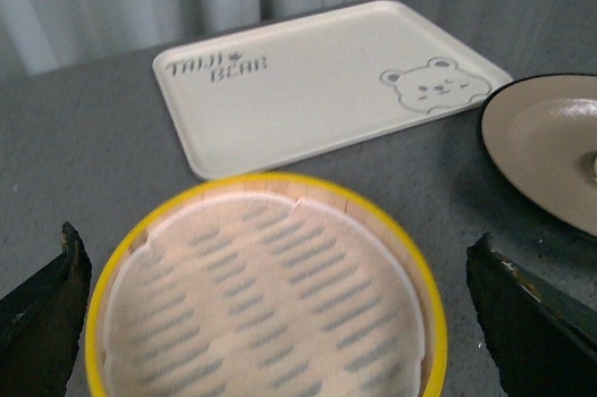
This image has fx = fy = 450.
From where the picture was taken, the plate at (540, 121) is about 43.5cm away.
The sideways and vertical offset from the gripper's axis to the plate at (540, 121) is 28.9cm to the right and 11.1cm down.
